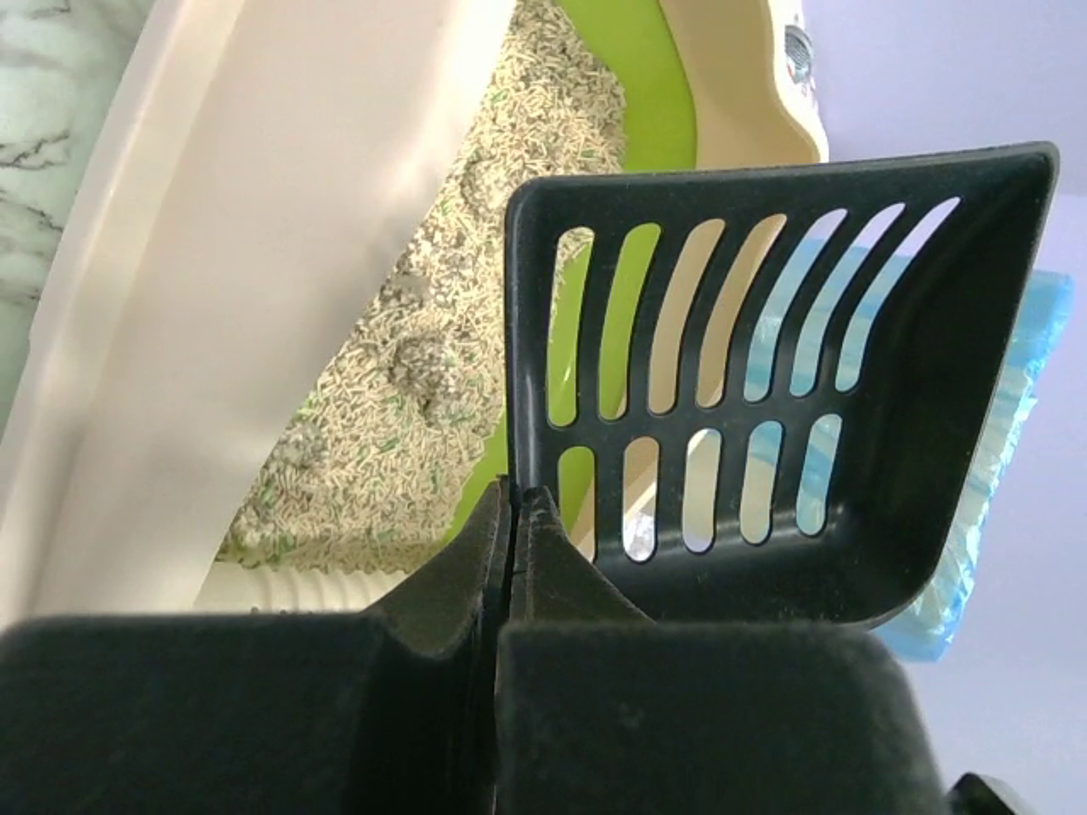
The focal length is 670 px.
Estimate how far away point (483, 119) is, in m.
0.322
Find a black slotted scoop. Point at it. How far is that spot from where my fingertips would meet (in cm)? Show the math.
Where the fingertips would meet: at (519, 499), depth: about 14.9 cm
Black slotted scoop: at (911, 411), depth: about 16.7 cm
Forward = object depth - fingertip depth = 16.7 - 14.9 = 1.8 cm
Right of the fingertips: about 9.8 cm
Down from the fingertips: about -2.0 cm
Straight-line distance = sqrt(forward^2 + right^2 + down^2) = sqrt(1.8^2 + 9.8^2 + (-2.0)^2) = 10.2 cm
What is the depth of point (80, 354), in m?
0.151
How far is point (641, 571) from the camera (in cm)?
16.7
